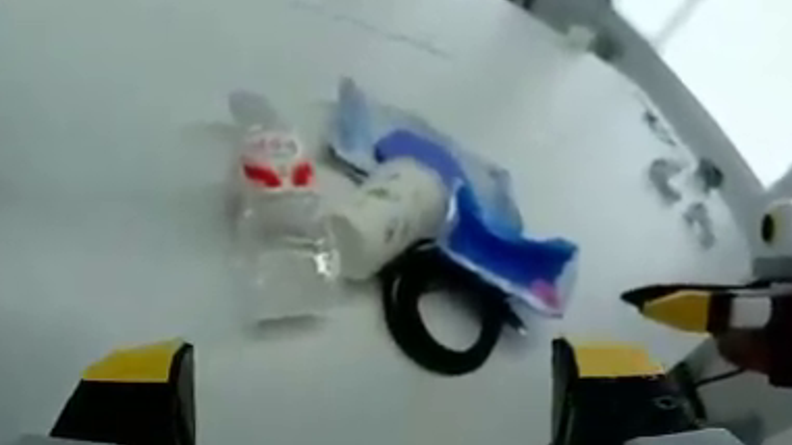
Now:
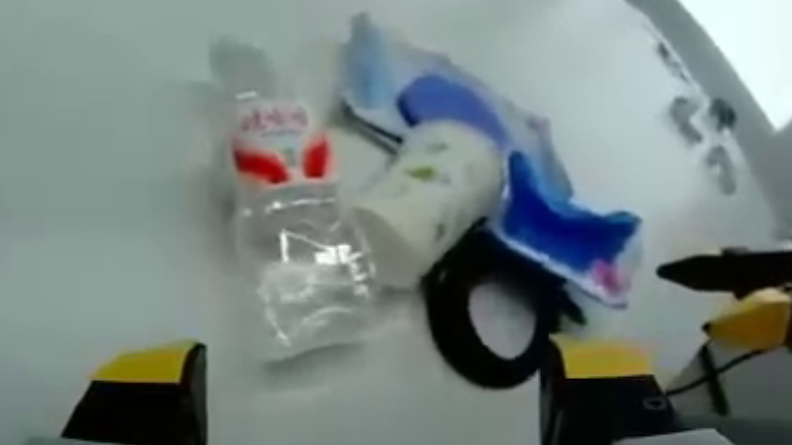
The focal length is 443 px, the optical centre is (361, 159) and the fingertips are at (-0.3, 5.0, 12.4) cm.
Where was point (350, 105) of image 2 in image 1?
[334, 147]
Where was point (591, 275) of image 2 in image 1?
[531, 291]
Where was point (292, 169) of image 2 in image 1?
[283, 178]
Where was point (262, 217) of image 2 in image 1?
[260, 210]
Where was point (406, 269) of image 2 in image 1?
[362, 263]
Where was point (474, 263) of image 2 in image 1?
[426, 272]
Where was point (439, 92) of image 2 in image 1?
[406, 141]
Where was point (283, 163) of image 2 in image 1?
[277, 173]
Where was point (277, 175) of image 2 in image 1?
[272, 181]
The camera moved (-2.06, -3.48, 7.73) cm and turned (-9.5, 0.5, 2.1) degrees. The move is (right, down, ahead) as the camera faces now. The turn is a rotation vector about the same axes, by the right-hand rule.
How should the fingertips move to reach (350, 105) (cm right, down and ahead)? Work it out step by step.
In image 1: (334, 147)
Lens distortion: small
Without the rotation = (334, 147) rotated by (9.5, -0.5, -2.1) degrees = (328, 74)
Shift in y = 74 − 105 = -31 px
Pixels from centre = 74 − 159 = -85 px
Depth = (focal length × move down − pixels from centre × move ahead) / shift = (443 × (-3.48) − (-85) × 7.73) / (-31) = (-1541.64 − (-657.05)) / (-31) = -884.59 / (-31) = 28.5 cm
Right of the camera = (x − centre x) × depth / focal length = (350 − 361) × 28.5 / 443 = -0.7 cm
Down from the camera = (y − centre y) × depth / focal length = (105 − 159) × 28.5 / 443 = -3.5 cm
From the fingertips = (right, down, depth) − fingertips = (-0.7, -3.5, 28.5) − (-0.3, 5.0, 12.4) = (-0.4, -8.5, 16.1) cm
If I closed now, would that point be between the fingertips? no
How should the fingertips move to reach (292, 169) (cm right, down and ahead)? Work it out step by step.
In image 1: (283, 178)
Lens distortion: small
Without the rotation = (283, 178) rotated by (9.5, -0.5, -2.1) degrees = (278, 107)
Shift in y = 107 − 169 = -62 px
Pixels from centre = 107 − 159 = -52 px
Depth = (focal length × move down − pixels from centre × move ahead) / shift = (443 × (-3.48) − (-52) × 7.73) / (-62) = (-1541.64 − (-401.96)) / (-62) = -1139.68 / (-62) = 18.4 cm
Right of the camera = (x − centre x) × depth / focal length = (292 − 361) × 18.4 / 443 = -2.9 cm
Down from the camera = (y − centre y) × depth / focal length = (169 − 159) × 18.4 / 443 = 0.4 cm
From the fingertips = (right, down, depth) − fingertips = (-2.9, 0.4, 18.4) − (-0.3, 5.0, 12.4) = (-2.6, -4.6, 6.0) cm
If I closed now, would that point be between the fingertips? no
